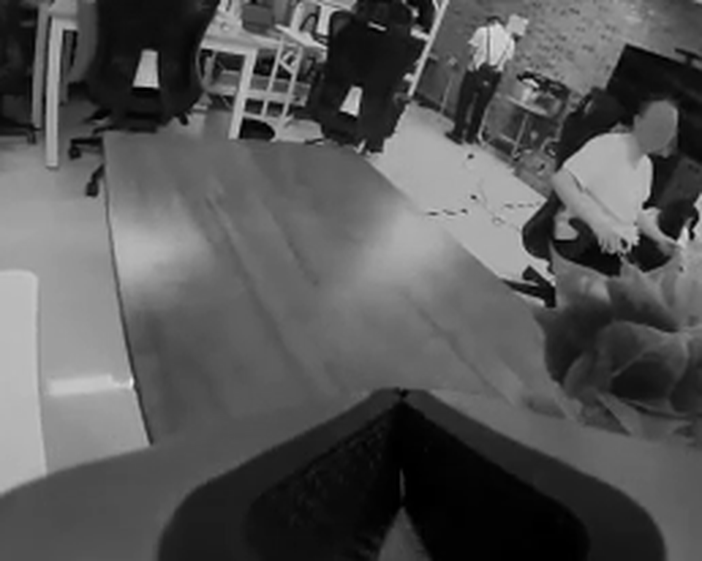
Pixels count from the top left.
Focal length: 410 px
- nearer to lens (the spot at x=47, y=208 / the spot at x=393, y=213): the spot at x=393, y=213
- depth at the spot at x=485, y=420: 7 centimetres
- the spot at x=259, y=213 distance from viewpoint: 65 centimetres
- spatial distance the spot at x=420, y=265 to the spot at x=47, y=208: 166 centimetres
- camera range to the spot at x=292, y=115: 290 centimetres
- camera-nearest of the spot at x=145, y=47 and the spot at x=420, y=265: the spot at x=420, y=265
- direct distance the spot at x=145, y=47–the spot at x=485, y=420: 181 centimetres
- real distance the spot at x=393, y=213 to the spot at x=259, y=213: 27 centimetres
